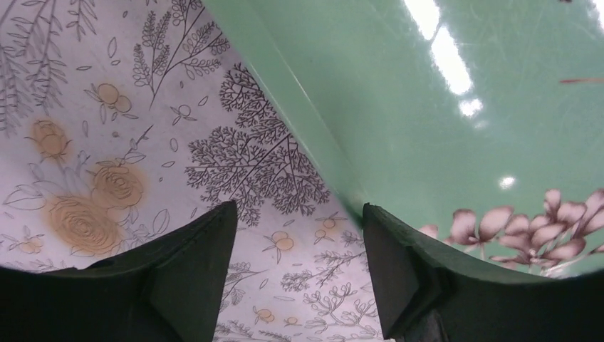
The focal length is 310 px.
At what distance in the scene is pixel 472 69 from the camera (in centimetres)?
12.9

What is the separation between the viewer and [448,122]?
141 mm

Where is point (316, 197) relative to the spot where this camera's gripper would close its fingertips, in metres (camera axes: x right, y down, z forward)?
(0.009, -0.006, 0.017)

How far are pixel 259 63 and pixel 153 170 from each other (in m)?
0.084

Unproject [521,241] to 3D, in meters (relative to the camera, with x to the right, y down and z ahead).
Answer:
(0.122, 0.038, 0.171)

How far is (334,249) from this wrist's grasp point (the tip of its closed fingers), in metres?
0.047

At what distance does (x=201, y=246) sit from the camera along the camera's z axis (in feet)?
0.330

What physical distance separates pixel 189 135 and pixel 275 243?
0.078 metres

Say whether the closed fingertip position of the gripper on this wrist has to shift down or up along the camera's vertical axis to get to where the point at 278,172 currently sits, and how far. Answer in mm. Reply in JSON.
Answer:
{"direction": "up", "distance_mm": 20}

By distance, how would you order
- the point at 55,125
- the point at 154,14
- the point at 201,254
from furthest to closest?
the point at 55,125 → the point at 154,14 → the point at 201,254

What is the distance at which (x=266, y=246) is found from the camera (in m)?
0.184

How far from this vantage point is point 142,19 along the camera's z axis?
129 millimetres

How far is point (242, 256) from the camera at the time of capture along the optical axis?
188 millimetres

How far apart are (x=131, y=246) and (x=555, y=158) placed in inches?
9.37

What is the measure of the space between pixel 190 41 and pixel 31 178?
0.124 meters

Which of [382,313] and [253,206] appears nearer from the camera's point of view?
[382,313]

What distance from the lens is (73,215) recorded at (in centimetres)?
17.9

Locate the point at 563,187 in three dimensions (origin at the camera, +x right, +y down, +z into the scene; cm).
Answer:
(13.2, 0.7, 15.3)

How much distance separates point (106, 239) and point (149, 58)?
117 millimetres

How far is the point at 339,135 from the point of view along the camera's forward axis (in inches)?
5.76

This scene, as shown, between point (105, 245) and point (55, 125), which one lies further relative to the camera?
point (105, 245)

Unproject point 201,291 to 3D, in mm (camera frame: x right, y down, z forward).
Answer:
(-34, 39, 101)

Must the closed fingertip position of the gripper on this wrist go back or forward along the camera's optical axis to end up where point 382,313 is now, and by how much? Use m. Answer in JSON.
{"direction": "back", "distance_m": 0.032}

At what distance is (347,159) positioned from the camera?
0.152m

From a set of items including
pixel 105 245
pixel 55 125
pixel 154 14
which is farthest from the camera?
pixel 105 245

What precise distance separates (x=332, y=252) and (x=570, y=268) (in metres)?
0.140

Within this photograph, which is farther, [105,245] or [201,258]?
[105,245]
